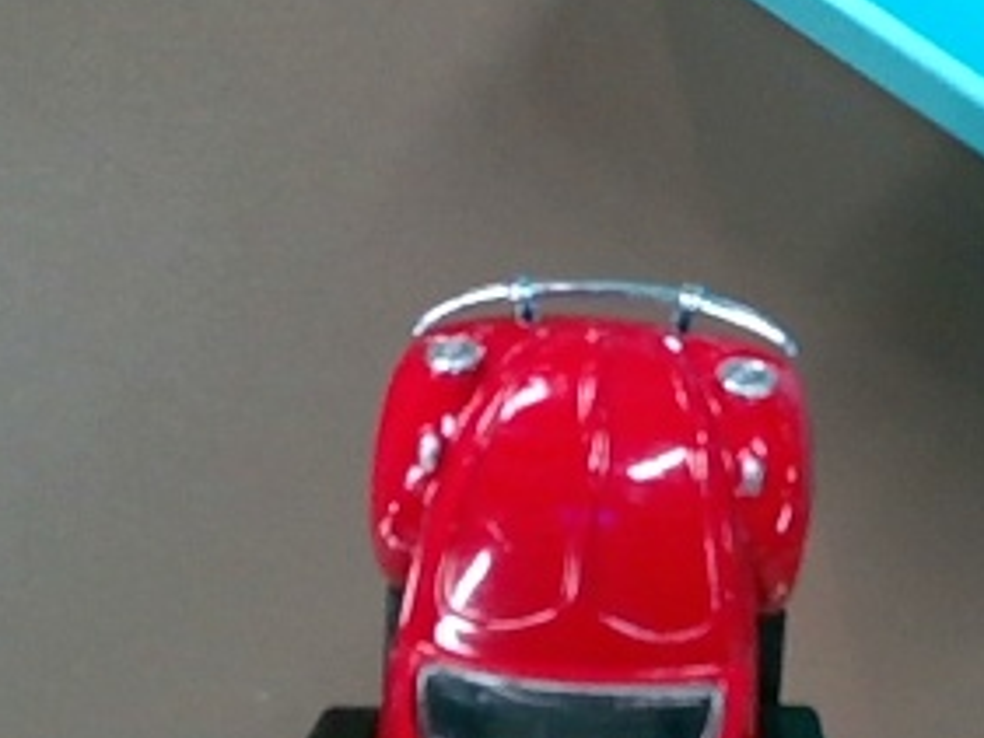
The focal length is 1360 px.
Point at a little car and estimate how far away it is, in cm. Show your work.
Pixel: (590, 463)
Opposite edges: (384, 699), (758, 716)
Span in the image = √((758 - 384)² + (716 - 699)²) = 374 px
True span ≈ 3.5 cm
Distance = focal length · true span / span in the image = 1360 · 3.5 / 374 = 12.7 cm
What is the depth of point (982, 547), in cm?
34.0
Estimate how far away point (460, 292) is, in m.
0.328
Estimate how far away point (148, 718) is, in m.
0.334
